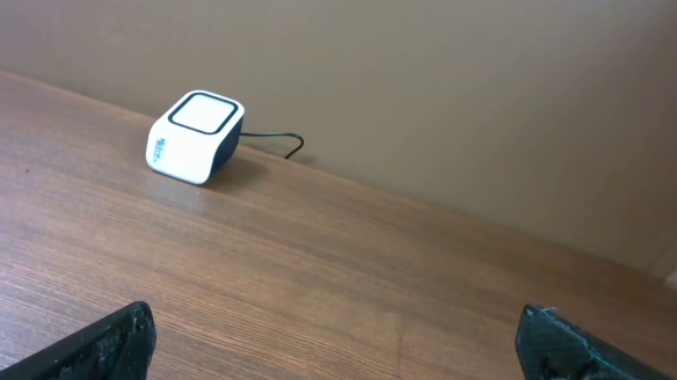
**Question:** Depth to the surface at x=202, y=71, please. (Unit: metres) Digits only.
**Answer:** 0.610

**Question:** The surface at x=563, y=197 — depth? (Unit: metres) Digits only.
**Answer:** 0.620

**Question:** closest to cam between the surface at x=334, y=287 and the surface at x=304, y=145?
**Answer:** surface at x=334, y=287

